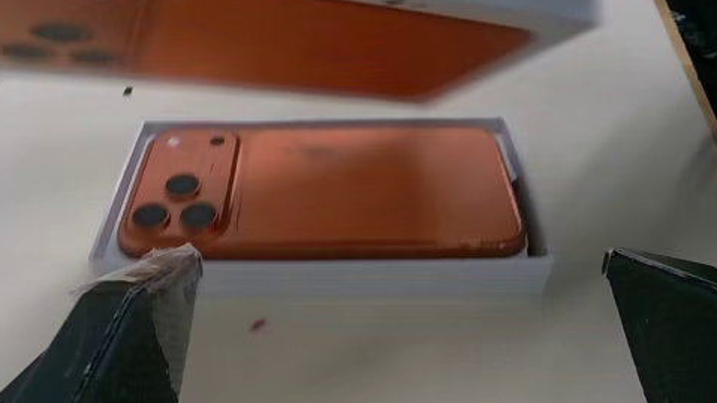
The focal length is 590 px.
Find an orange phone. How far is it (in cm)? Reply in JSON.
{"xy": [250, 192], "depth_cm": 24.9}
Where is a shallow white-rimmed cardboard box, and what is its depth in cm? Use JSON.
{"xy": [520, 276], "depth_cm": 22.8}
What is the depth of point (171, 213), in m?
0.241
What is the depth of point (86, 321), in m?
0.070
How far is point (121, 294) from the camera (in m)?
0.076
